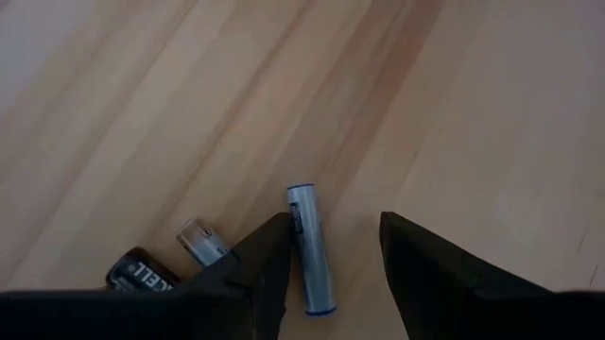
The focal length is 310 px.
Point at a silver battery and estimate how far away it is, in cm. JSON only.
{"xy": [311, 247], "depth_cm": 10.1}
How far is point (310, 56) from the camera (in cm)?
11.8
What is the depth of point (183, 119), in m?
0.109
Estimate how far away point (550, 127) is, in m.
0.125
